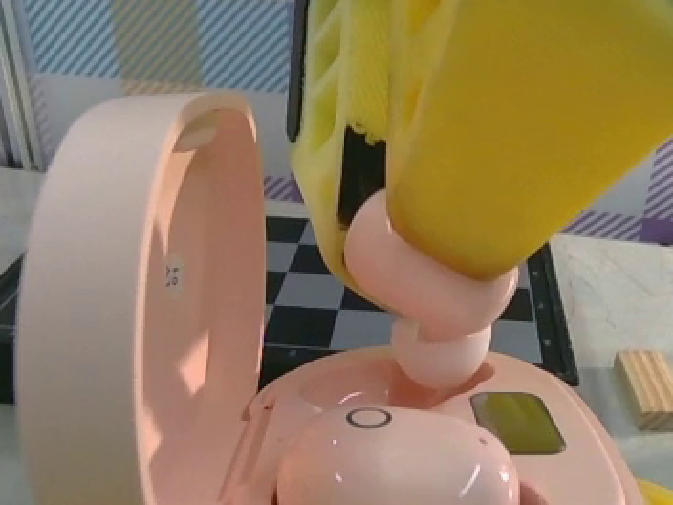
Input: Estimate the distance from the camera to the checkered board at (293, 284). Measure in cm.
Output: 49.0
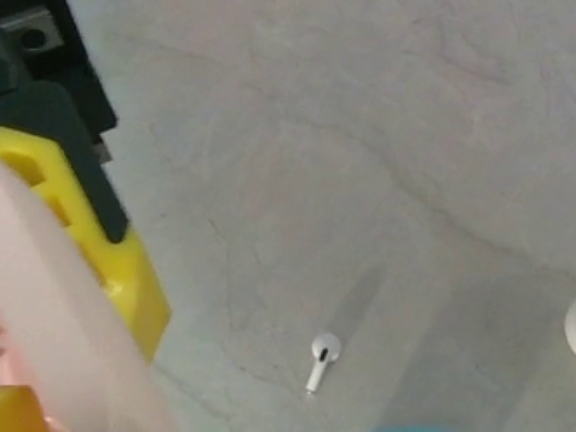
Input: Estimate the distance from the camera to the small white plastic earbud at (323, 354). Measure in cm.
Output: 36.9
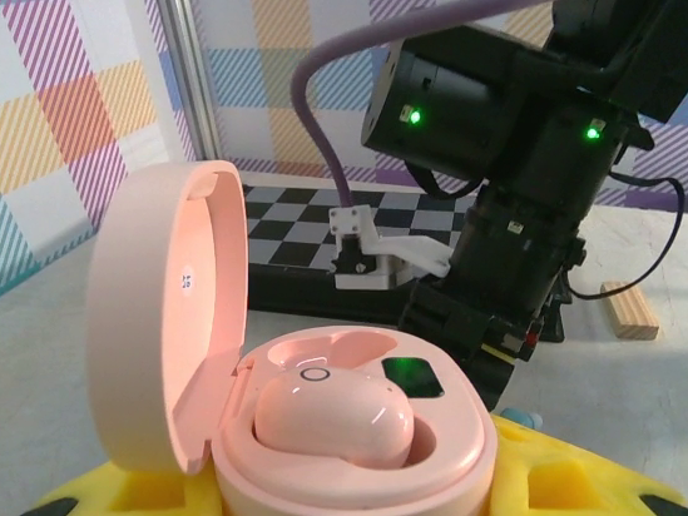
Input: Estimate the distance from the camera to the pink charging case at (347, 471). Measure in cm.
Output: 5.5
